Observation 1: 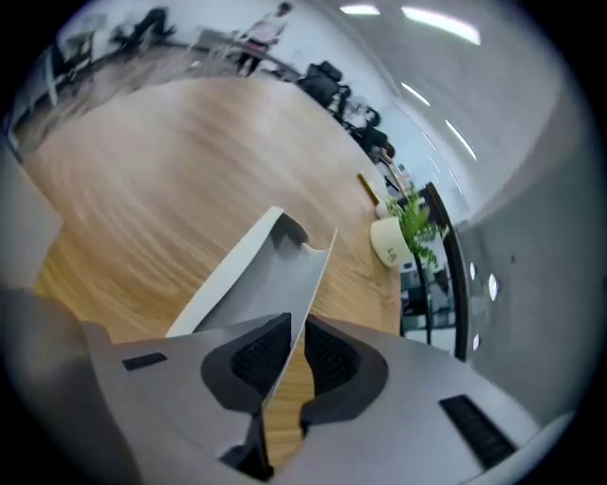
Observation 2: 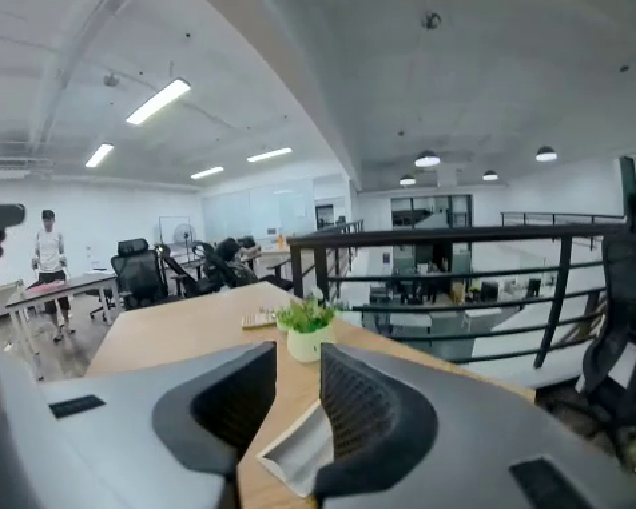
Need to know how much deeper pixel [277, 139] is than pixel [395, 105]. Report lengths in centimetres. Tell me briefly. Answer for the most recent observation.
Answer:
159.2 cm.
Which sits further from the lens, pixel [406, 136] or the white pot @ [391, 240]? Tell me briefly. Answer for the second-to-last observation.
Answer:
That would be pixel [406, 136].
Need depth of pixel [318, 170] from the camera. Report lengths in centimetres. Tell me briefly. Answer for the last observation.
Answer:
541.8 cm.
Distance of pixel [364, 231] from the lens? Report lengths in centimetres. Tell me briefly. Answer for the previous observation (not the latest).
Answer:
Roughly 33.4 cm.
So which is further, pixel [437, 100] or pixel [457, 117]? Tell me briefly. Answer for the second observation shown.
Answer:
Pixel [457, 117] is the more distant one.
